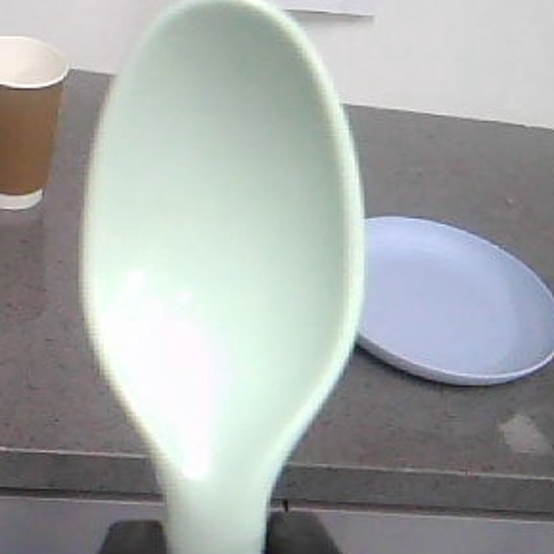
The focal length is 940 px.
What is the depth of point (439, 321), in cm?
83.0
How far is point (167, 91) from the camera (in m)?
0.132
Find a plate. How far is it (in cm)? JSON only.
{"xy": [457, 311], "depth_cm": 84.4}
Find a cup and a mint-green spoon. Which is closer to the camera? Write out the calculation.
Cup: pixel (14, 71), depth ≈ 84.0 cm
Mint-green spoon: pixel (223, 200), depth ≈ 13.1 cm
Depths: 13.1 < 84.0
Closer: mint-green spoon
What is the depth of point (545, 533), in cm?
77.2
